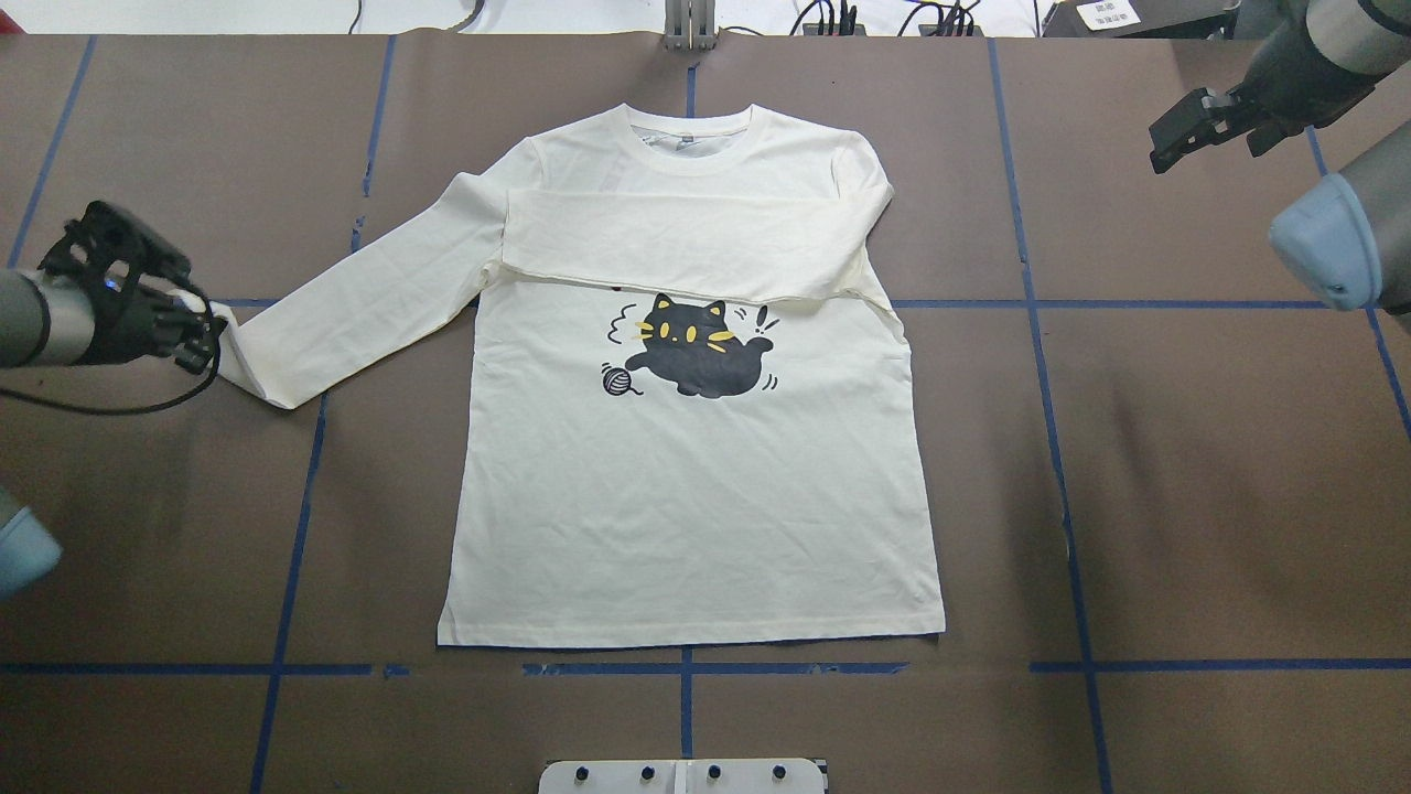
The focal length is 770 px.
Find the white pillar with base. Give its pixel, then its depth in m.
(684, 775), 0.699 m
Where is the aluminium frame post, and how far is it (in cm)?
(689, 24), 99.1 cm
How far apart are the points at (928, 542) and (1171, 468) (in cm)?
28.4
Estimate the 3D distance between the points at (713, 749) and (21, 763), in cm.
63.8
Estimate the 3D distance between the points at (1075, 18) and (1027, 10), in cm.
11.0
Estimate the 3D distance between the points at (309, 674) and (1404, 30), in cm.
99.7
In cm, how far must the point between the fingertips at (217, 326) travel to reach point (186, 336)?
9.4
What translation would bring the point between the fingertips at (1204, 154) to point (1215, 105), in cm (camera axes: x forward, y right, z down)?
-10.1, -5.7, -0.6
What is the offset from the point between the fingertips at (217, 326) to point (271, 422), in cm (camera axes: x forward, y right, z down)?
5.7, 2.3, 10.0
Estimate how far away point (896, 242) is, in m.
0.93
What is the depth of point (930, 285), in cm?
90.6
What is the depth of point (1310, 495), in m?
0.82
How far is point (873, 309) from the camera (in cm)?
89.4
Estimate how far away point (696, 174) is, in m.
0.96
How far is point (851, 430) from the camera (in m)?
0.84
